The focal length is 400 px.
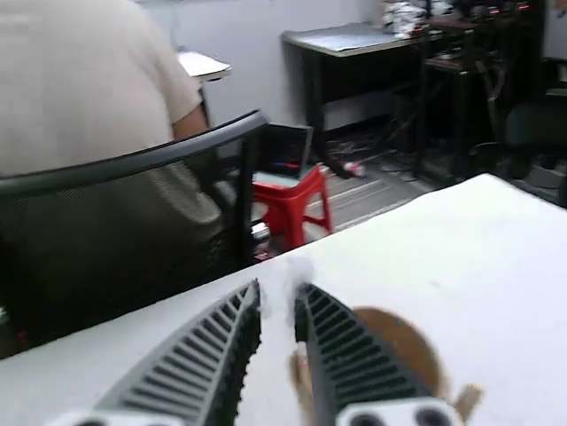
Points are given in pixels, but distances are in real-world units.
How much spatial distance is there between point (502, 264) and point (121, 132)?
0.54 meters

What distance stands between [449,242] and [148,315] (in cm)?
42.4

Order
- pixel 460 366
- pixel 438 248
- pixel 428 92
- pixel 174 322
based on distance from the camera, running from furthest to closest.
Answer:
pixel 428 92
pixel 438 248
pixel 174 322
pixel 460 366

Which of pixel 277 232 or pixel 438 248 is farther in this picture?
pixel 277 232

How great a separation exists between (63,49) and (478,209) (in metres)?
0.64

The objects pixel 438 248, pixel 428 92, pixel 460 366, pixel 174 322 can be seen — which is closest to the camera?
pixel 460 366

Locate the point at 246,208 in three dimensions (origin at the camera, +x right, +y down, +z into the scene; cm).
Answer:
(-6.8, -1.1, 72.3)

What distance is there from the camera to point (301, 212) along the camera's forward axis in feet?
4.65

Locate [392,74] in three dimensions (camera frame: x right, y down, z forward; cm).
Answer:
(67.4, -86.2, 249.1)

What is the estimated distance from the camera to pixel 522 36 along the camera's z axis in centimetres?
192.7

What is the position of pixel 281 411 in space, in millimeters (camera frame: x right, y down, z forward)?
(-3, 188, 384)

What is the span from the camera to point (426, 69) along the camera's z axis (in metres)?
2.06

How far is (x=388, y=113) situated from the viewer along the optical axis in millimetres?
2696

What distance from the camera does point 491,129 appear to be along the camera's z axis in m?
2.13

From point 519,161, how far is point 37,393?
2.29m

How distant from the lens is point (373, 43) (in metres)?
1.94

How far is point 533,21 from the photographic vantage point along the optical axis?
1.89 meters

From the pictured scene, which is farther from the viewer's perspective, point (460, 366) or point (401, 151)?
point (401, 151)

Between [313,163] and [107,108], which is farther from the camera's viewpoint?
[313,163]

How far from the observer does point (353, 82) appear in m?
2.38

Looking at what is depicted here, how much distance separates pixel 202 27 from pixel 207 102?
356 mm

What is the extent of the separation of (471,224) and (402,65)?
2.15 metres

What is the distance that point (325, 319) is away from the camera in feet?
0.36
